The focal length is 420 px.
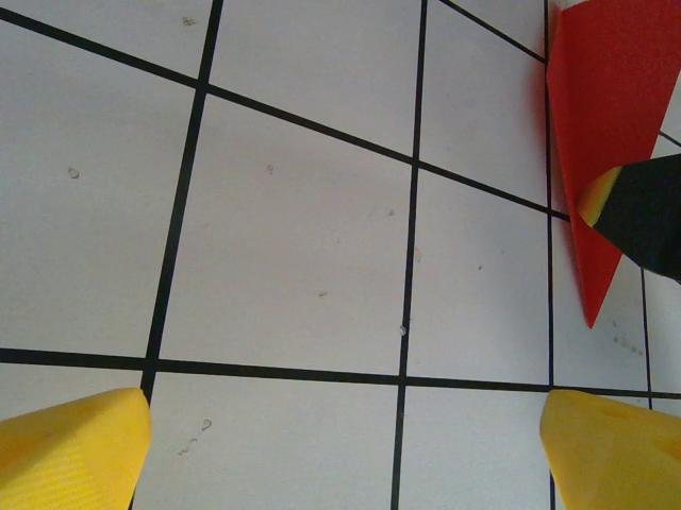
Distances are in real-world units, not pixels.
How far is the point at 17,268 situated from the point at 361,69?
0.154 metres

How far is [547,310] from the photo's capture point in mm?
231

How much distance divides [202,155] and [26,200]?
5.5 cm

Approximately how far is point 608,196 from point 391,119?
0.126 meters

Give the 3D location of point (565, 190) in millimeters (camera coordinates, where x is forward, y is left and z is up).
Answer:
(248, -135, 40)

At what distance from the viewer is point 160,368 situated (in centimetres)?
13.4

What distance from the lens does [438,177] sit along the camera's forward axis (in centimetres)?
20.6

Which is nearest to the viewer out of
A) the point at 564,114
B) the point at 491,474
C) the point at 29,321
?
the point at 29,321

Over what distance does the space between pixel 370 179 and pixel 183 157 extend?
79mm

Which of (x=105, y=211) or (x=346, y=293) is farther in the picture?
(x=346, y=293)

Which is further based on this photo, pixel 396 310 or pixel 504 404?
pixel 504 404

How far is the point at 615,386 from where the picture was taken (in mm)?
252

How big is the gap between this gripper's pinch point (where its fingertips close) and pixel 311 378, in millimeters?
67

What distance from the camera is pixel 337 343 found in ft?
0.545

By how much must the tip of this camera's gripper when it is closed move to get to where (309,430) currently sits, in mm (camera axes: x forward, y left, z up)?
(62, 12, -30)

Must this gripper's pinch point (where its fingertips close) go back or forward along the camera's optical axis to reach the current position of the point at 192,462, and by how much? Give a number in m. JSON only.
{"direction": "forward", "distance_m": 0.041}

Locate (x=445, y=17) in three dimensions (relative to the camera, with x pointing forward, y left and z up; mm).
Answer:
(226, -58, 130)

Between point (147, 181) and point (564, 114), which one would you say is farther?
point (564, 114)

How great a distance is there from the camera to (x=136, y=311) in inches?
5.25

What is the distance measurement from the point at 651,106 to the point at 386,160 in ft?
0.547

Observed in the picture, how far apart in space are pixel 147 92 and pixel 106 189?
38 mm

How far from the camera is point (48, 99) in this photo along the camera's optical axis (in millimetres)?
130

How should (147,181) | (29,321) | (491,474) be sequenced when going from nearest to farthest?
(29,321) < (147,181) < (491,474)

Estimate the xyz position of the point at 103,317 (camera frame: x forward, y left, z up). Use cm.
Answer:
(12.9, 7.2, -1.8)

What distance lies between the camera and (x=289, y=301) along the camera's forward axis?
0.159 meters

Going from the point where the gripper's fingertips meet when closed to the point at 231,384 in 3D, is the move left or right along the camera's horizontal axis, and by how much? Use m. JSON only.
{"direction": "left", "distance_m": 0.038}

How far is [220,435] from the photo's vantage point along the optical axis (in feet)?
0.460
